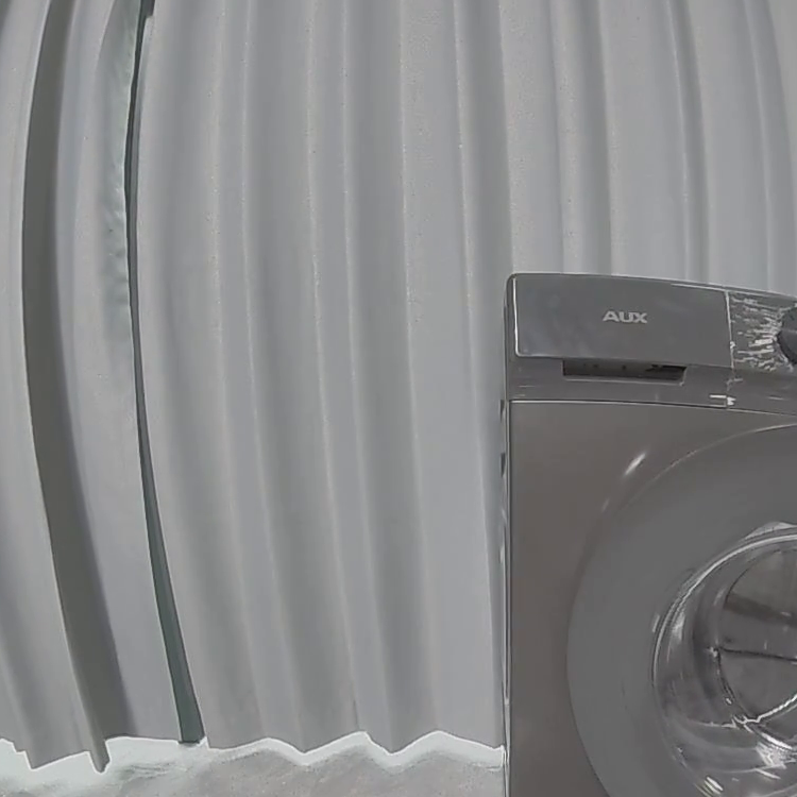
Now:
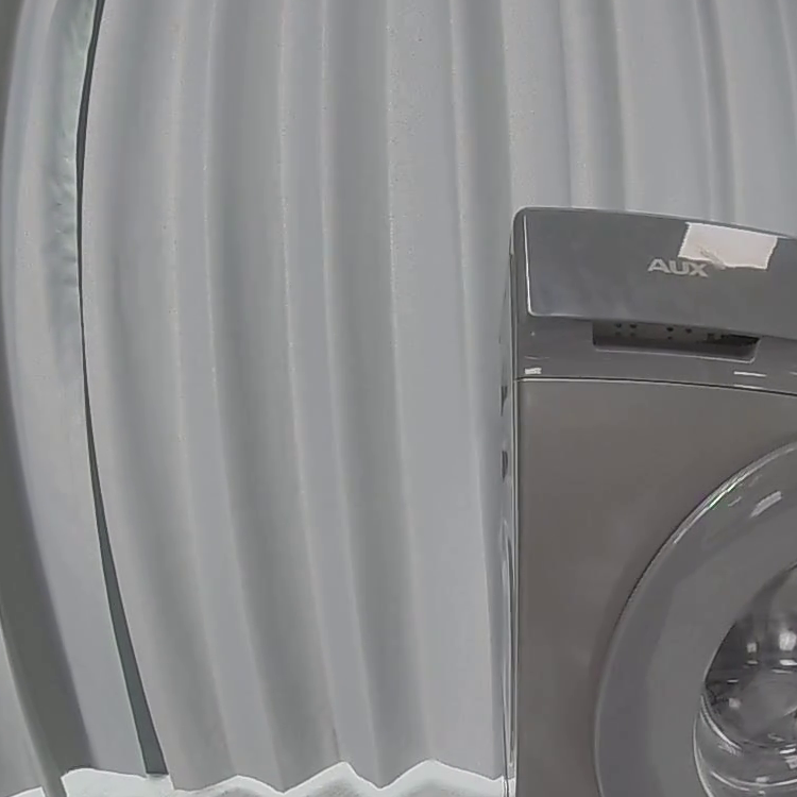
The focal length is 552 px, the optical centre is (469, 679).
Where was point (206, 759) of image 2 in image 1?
[240, 721]
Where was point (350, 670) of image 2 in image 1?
[368, 644]
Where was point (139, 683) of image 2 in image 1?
[178, 657]
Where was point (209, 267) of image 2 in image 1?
[250, 292]
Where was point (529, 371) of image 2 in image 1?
[517, 398]
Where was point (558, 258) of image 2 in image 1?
[537, 313]
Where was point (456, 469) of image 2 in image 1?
[463, 469]
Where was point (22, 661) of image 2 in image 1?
[74, 635]
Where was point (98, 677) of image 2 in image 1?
[141, 651]
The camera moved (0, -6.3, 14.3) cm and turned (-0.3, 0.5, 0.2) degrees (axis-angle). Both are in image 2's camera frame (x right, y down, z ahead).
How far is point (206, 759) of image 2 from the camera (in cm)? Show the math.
Match in image 1: (240, 721)
Lens distortion: too large to triangulate
Depth by eye ≈ 112.0 cm
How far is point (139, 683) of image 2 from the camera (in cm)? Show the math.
Match in image 1: (178, 657)
Lens distortion: too large to triangulate
Depth by eye ≈ 104.0 cm
